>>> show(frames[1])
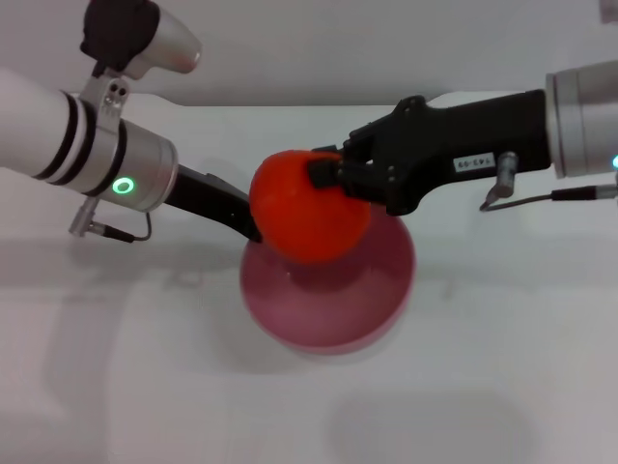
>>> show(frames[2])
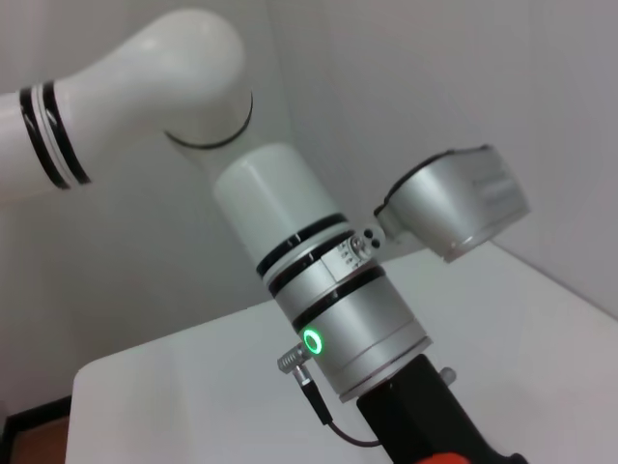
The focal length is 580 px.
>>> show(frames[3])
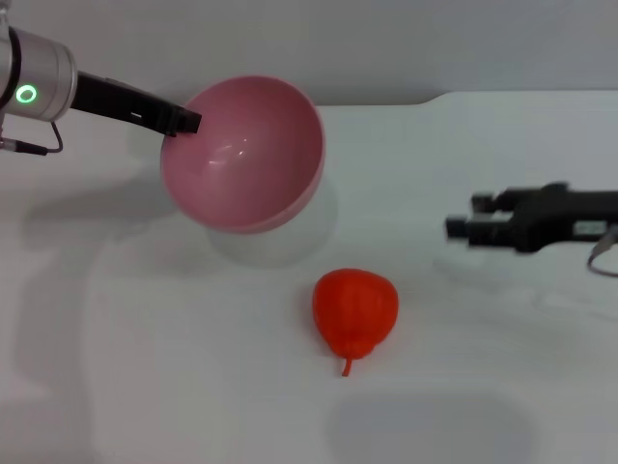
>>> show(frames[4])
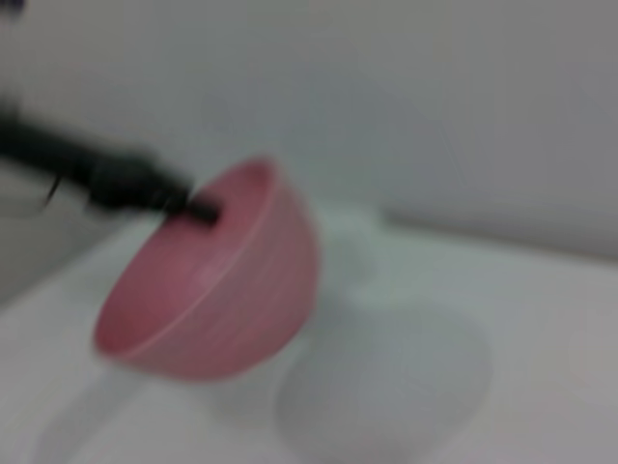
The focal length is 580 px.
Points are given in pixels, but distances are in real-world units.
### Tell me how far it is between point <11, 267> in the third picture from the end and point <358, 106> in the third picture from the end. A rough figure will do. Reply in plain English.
Around 1.1 meters, point to point.

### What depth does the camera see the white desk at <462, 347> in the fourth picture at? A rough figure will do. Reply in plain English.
0.4 meters or so.

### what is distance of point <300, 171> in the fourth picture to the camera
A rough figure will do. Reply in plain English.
0.7 meters.

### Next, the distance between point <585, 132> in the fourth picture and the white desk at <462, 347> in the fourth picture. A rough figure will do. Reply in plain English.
The distance is about 0.2 meters.

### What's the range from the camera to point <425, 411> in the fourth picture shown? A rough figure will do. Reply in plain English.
0.4 meters from the camera.

